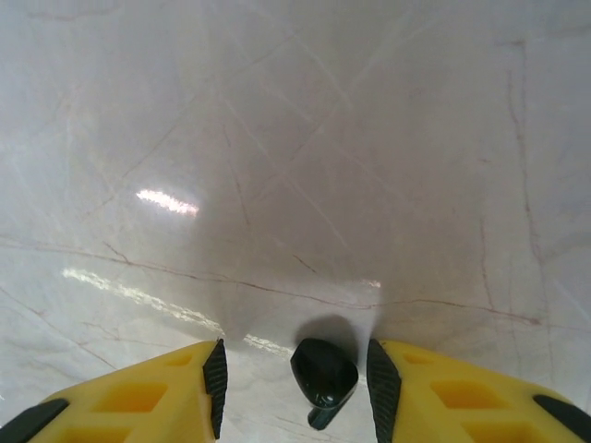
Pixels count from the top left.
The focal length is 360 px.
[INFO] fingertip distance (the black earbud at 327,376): 0.010 m
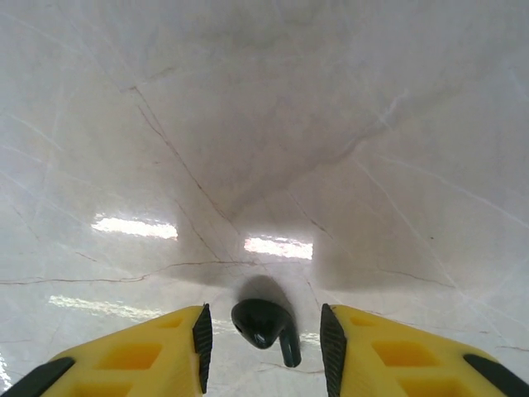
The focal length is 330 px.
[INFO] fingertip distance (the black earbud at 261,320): 0.007 m
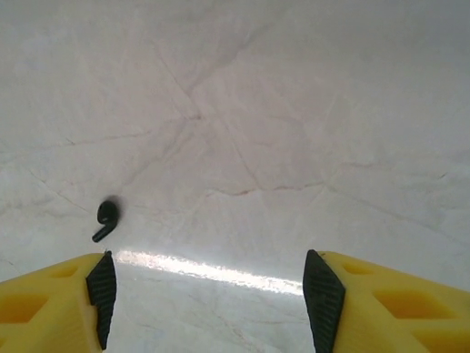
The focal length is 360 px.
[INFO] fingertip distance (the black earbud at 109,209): 0.161 m
